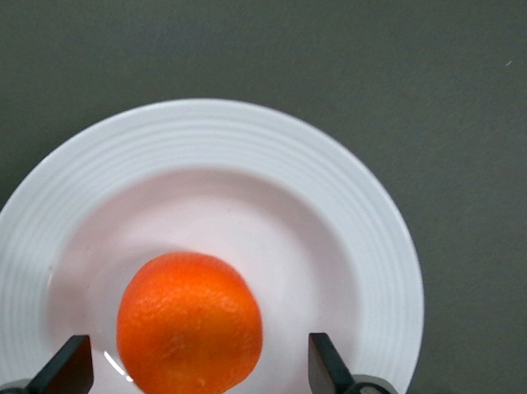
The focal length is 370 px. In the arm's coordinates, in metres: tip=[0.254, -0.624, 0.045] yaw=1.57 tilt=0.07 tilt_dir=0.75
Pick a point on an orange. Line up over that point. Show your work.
Orange: pixel (189, 338)
Going straight down, the gripper lands at: (201, 358)
Offset right in the image ≈ -0.004 m
Offset up in the image ≈ 0.014 m
Image right, in the arm's axes = (cos(yaw), sin(yaw)) = (cos(1.57), sin(1.57)) = (0.001, 1.000)
Image up, in the arm's axes = (-sin(yaw), cos(yaw)) = (-1.000, 0.001)
Move = offset right * image right + offset up * image up = -0.004 * (0.001, 1.000) + 0.014 * (-1.000, 0.001) = (-0.014, -0.004) m
Target = tip + move = (0.254, -0.624) + (-0.014, -0.004) = (0.240, -0.628) m
Length of the move = sqrt((-0.014)^2 + (-0.004)^2) = 0.015 m
Already lined up (within 0.02 m)? 0.015 < 0.02, so yes
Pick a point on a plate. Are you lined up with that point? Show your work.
Plate: pixel (236, 181)
Going straight down, the gripper lands at: (201, 358)
Offset right in the image ≈ 0.019 m
Offset up in the image ≈ 0.077 m
Image right, in the arm's axes = (cos(yaw), sin(yaw)) = (cos(1.57), sin(1.57)) = (0.001, 1.000)
Image up, in the arm's axes = (-sin(yaw), cos(yaw)) = (-1.000, 0.001)
Move = offset right * image right + offset up * image up = 0.019 * (0.001, 1.000) + 0.077 * (-1.000, 0.001) = (-0.077, 0.019) m
Target = tip + move = (0.254, -0.624) + (-0.077, 0.019) = (0.177, -0.605) m
Length of the move = sqrt((-0.077)^2 + 0.019^2) = 0.079 m
Lined up (within 0.02 m)? 0.079 >= 0.02, so no
